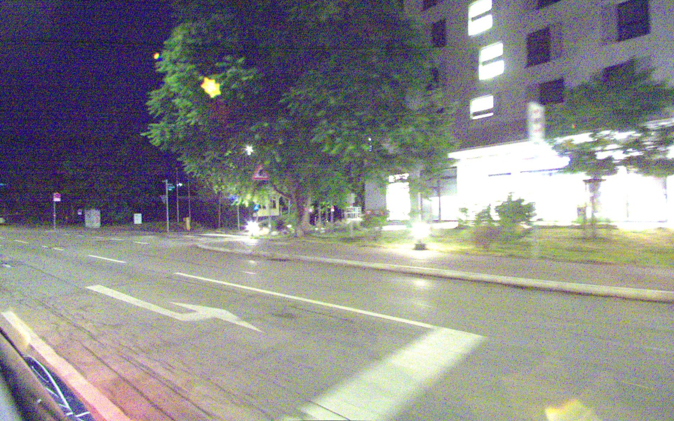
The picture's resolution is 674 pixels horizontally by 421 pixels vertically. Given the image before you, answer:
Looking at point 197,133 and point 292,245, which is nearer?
point 292,245

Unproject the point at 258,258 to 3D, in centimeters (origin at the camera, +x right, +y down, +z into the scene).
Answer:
(-231, 151, 1105)

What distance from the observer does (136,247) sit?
50.7 feet

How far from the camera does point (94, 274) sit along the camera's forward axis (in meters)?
8.38

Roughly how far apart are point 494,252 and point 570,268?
2.29m

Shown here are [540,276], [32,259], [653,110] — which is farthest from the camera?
[32,259]

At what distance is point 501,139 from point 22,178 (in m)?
57.8

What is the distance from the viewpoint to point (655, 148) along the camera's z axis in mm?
10694

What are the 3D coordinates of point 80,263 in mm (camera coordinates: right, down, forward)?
(-7501, 1566, 10474)

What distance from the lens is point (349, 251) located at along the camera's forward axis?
10803mm

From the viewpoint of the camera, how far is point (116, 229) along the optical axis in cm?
3088

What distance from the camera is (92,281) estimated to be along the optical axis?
7.60 metres

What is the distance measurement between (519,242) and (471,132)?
452 inches

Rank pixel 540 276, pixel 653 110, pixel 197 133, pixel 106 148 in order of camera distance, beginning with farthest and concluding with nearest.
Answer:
1. pixel 106 148
2. pixel 197 133
3. pixel 653 110
4. pixel 540 276

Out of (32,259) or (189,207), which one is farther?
(189,207)

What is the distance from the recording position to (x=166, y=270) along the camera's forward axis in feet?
29.1

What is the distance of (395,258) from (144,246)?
11.8 meters

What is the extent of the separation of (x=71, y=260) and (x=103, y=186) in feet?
72.2

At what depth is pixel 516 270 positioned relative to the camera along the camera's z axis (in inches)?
290

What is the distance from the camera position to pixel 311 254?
10609 millimetres

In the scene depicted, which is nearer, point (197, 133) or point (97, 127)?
point (197, 133)

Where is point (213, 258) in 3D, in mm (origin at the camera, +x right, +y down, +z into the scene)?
(-3746, 1521, 11063)

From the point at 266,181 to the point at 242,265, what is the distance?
19.1ft
